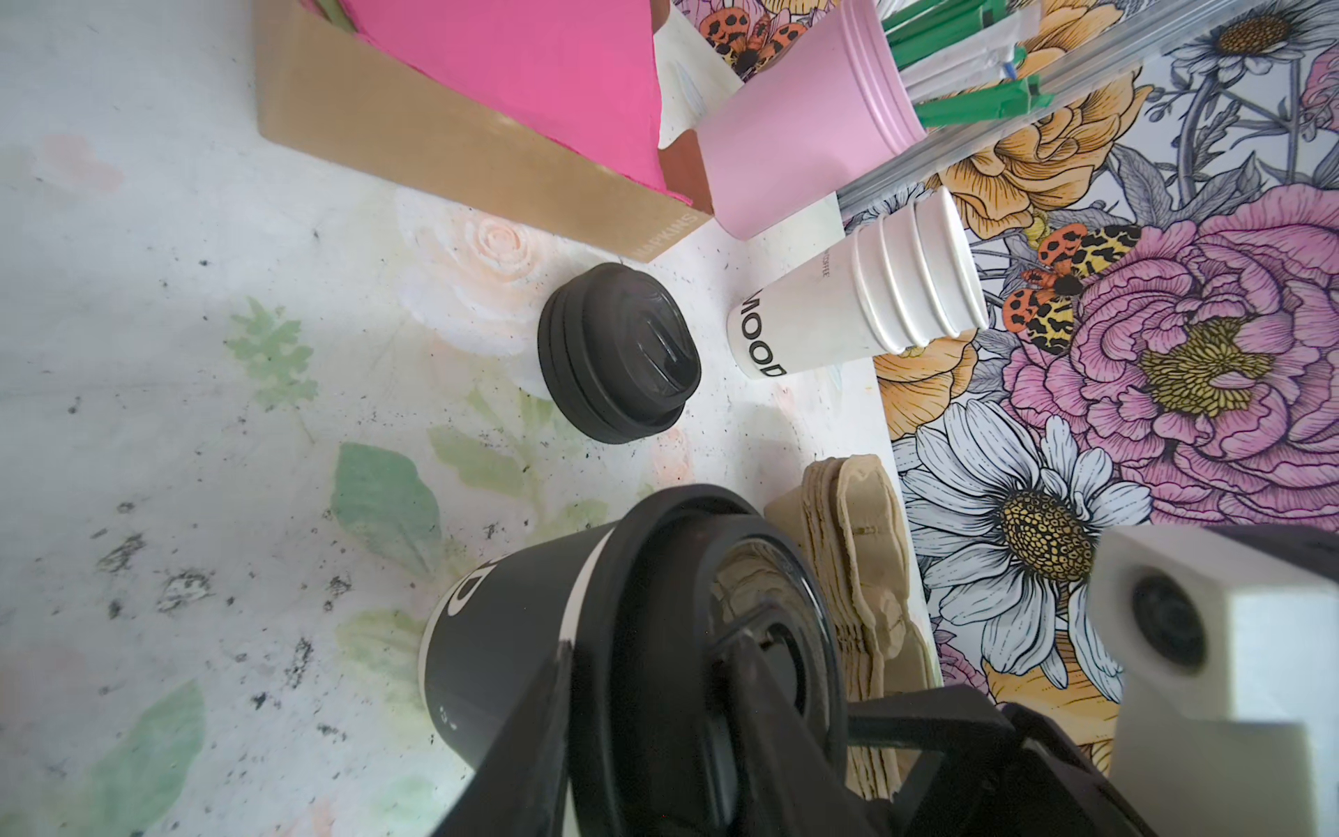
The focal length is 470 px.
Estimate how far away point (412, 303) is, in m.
0.193
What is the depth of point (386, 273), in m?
0.188
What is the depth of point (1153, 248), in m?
0.544
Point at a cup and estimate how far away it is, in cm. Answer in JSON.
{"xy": [886, 291], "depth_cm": 28.9}
